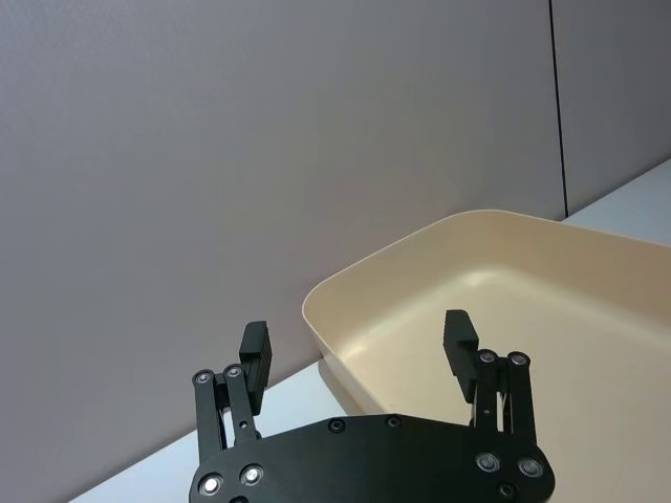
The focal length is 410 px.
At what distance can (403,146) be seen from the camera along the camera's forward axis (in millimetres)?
404

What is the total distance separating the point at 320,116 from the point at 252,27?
8.6cm

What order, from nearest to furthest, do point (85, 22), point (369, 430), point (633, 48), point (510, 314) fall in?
point (369, 430) < point (85, 22) < point (510, 314) < point (633, 48)

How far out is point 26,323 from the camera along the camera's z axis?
29.0 centimetres

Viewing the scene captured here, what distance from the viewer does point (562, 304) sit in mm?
389

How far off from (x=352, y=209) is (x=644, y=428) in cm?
27.7

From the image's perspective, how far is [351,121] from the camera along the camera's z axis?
0.368 meters

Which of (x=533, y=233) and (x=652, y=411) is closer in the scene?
(x=652, y=411)

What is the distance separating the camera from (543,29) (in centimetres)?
44.7

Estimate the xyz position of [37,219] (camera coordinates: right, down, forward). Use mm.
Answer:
(-199, -23, 274)

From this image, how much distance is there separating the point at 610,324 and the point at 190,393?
1.226 ft

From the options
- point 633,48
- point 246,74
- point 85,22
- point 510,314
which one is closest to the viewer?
point 85,22

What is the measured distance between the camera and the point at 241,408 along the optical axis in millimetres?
141

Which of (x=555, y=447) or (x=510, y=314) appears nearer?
(x=555, y=447)

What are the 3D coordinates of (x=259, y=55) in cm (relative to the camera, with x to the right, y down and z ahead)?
(-5.7, -15.0, 31.1)

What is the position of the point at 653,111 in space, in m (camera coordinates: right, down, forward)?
(0.469, -0.209, 0.601)

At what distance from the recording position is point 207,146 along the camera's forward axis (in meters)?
0.314

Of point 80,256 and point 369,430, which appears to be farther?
point 80,256

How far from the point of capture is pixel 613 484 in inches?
9.58

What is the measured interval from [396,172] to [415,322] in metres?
0.150

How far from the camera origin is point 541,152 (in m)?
0.509

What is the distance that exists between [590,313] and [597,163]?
30.4 cm

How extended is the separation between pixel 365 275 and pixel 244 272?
4.65 inches
